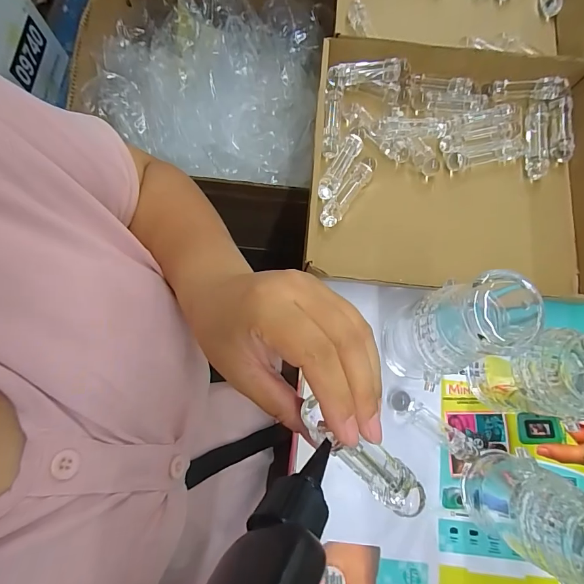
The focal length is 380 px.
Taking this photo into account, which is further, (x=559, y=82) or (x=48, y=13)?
(x=48, y=13)

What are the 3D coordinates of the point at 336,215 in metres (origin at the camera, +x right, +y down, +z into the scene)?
(0.050, -0.085, 0.418)

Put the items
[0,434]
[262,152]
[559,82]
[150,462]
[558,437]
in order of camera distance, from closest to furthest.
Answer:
[0,434], [150,462], [558,437], [559,82], [262,152]

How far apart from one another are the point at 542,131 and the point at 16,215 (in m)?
0.52

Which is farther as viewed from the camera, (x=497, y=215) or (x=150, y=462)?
(x=497, y=215)

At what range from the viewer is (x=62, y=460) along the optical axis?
0.676 feet

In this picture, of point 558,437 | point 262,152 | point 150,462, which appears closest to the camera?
point 150,462

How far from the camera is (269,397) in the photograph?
198 mm

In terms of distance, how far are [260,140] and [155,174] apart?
33.1cm

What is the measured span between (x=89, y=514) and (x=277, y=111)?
671mm

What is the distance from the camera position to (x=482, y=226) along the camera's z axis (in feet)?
1.49

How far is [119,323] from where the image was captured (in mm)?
240

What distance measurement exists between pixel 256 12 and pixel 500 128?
0.53 metres

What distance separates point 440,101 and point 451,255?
18.7cm

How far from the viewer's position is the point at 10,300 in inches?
7.62

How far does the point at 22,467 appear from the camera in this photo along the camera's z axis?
0.641 feet

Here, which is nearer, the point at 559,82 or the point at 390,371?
the point at 390,371

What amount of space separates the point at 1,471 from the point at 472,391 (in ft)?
1.28

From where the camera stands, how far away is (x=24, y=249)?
0.20 meters

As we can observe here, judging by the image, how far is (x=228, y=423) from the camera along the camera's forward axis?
0.39 metres

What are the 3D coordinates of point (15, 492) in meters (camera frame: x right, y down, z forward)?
(-0.140, 0.101, 0.191)

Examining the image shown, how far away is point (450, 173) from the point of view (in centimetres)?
44.7

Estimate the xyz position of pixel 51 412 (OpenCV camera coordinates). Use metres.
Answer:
(-0.130, 0.065, 0.204)
